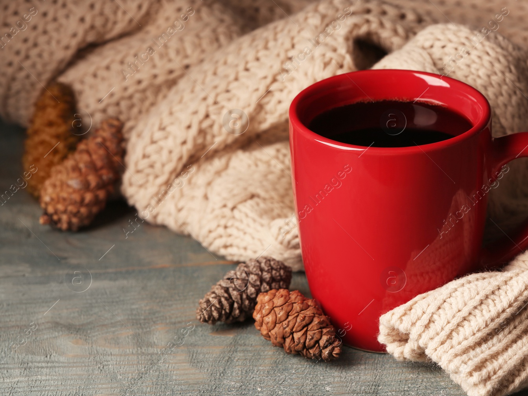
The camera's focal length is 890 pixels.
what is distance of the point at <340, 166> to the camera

~34.8 cm

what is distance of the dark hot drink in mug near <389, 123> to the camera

~38.3 cm

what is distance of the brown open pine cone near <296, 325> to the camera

~38.2 cm

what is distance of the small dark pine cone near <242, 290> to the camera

~40.2 cm

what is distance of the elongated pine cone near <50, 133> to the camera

~49.2 cm

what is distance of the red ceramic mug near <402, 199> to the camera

~34.8 cm

